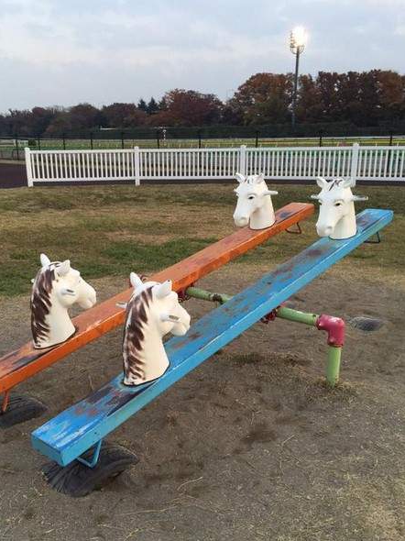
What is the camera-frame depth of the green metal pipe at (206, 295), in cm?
429.5
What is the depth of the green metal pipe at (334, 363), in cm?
356.1
